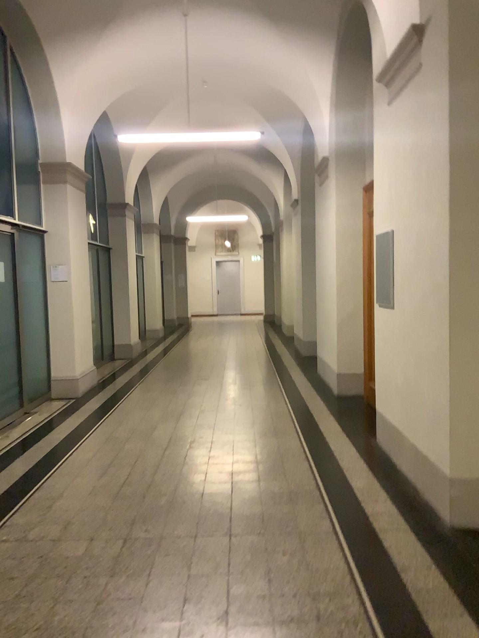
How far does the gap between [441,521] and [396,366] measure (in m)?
1.27

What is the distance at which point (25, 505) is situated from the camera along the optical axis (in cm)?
351

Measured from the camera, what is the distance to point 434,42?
3.15 meters

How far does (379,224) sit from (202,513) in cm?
266

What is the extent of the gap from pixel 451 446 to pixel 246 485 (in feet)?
4.71

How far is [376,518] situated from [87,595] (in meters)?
1.69

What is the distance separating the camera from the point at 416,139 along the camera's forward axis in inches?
134

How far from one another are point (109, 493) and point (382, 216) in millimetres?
2972

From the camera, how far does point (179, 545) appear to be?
2.94m

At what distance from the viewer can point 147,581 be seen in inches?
103

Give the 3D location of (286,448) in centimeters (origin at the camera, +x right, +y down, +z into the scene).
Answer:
(41, 117, 452)

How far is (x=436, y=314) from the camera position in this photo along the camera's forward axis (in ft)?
10.3

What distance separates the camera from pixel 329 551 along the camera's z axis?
2.84m

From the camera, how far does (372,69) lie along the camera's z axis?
178 inches

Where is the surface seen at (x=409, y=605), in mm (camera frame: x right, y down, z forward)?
(762, 1312, 2369)

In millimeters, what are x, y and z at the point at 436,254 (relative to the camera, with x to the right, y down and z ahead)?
(1166, -341, 3123)

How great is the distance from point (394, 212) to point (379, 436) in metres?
2.01

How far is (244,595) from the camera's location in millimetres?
2469
